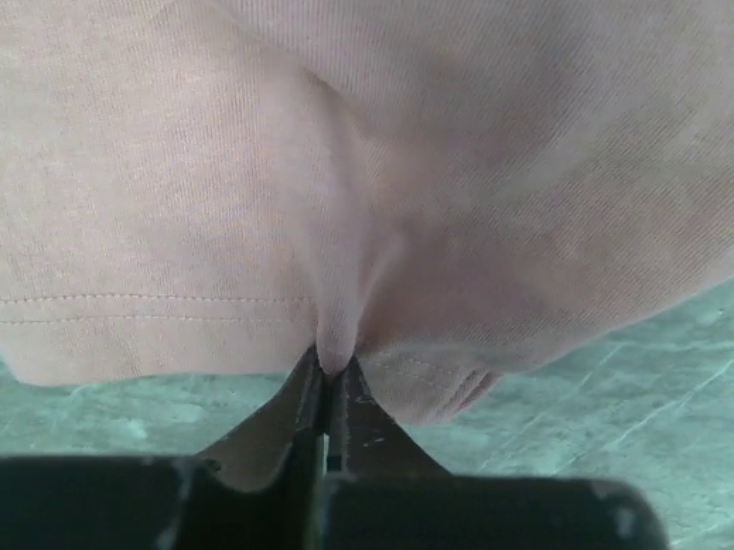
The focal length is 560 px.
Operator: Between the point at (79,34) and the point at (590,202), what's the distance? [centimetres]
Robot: 11.0 centimetres
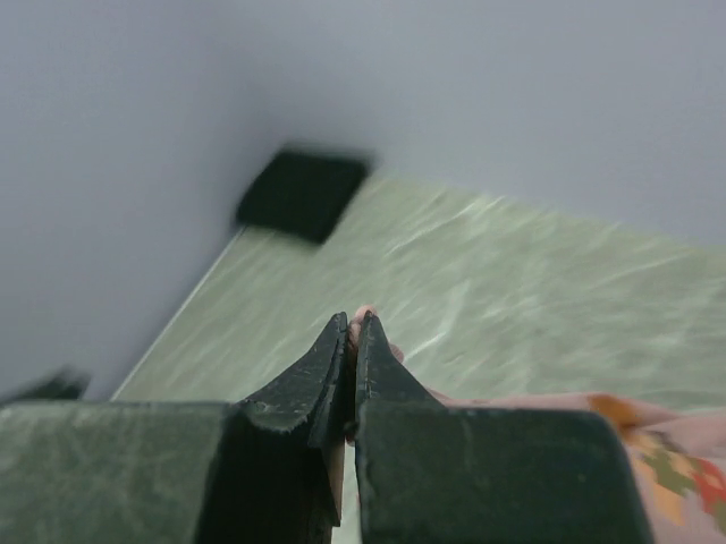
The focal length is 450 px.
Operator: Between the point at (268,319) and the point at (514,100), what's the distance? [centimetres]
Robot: 50.6 centimetres
